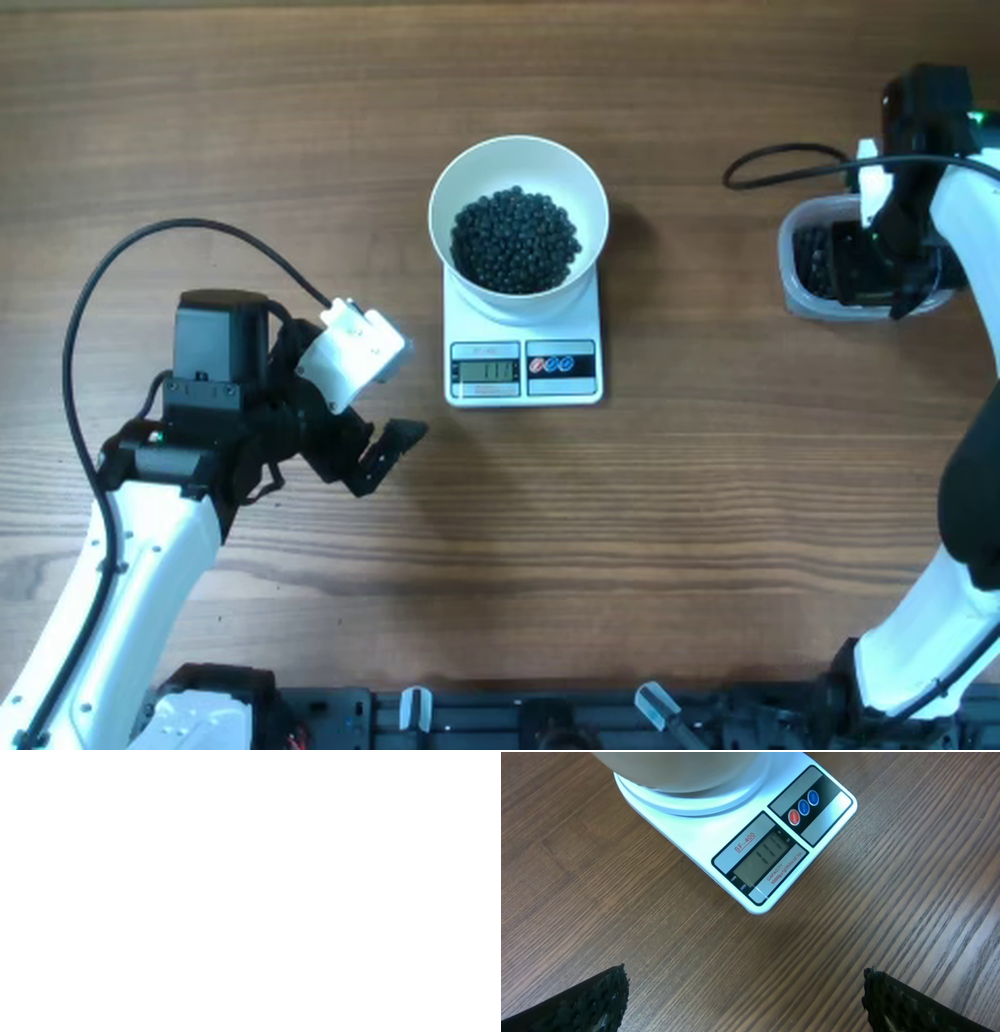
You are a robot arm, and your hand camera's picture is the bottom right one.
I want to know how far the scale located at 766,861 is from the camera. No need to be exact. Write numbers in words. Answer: two hundred thirteen millimetres
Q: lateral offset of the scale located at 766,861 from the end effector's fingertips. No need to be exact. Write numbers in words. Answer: thirteen millimetres right
